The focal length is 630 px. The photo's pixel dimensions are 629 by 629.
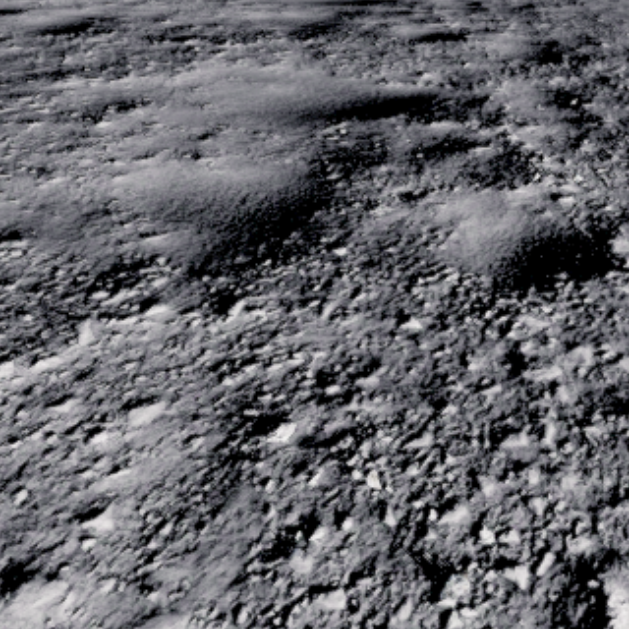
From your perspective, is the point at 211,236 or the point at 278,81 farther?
the point at 278,81

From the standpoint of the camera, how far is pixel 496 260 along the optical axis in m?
2.38

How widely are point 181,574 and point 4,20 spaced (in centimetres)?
580

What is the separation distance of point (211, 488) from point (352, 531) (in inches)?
13.6

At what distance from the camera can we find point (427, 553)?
1.37m

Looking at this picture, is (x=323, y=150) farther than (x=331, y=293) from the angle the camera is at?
Yes

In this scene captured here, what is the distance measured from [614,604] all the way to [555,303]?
1.10m

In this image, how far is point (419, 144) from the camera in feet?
11.1

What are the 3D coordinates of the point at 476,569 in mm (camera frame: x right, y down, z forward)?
(348, 534, 1334)

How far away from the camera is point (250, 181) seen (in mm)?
2913

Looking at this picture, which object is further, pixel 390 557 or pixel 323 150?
pixel 323 150

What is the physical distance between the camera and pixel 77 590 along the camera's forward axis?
4.29 feet

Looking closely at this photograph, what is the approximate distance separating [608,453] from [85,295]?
1.66 m

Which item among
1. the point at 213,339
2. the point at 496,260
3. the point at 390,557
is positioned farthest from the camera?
the point at 496,260

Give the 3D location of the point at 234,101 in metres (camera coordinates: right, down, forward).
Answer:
(-0.48, -1.34, 3.91)

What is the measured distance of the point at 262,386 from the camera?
1.79m

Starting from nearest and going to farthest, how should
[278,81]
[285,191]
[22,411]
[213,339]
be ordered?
[22,411], [213,339], [285,191], [278,81]

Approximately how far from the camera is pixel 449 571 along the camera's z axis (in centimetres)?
133

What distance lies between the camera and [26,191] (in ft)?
9.09

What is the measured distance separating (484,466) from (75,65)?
13.6 feet

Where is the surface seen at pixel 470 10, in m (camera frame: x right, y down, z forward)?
(1.84, -3.56, 7.05)

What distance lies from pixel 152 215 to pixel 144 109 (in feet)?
4.62

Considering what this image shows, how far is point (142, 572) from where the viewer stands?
4.39 ft
